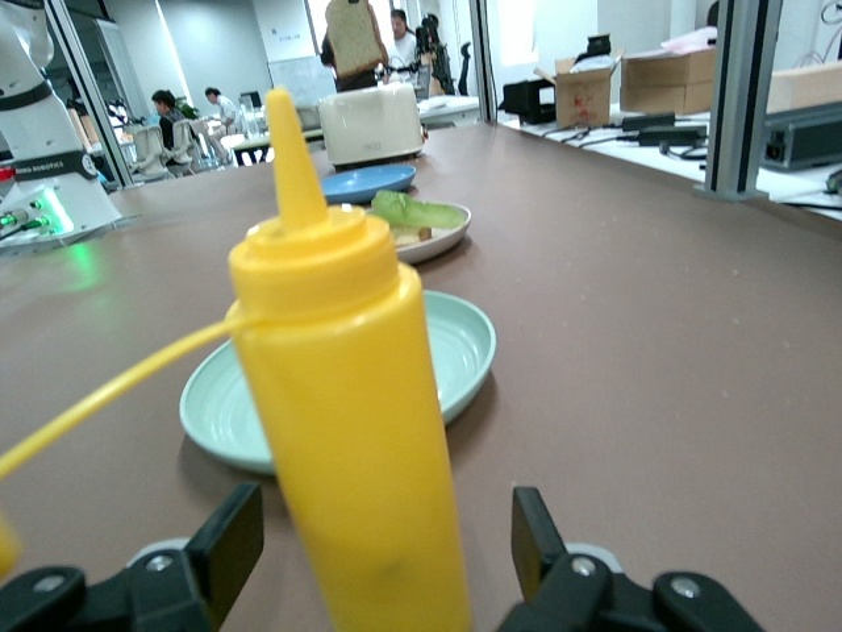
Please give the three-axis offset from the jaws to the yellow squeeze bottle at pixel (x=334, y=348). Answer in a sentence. In the tool frame, the yellow squeeze bottle at pixel (x=334, y=348) is offset from the fingertips by 0.008 metres to the left, 0.061 metres up and 0.055 metres back.
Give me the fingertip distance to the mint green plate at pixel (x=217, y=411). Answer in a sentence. The gap from the gripper tips to the mint green plate at pixel (x=217, y=411) is around 0.183 metres.
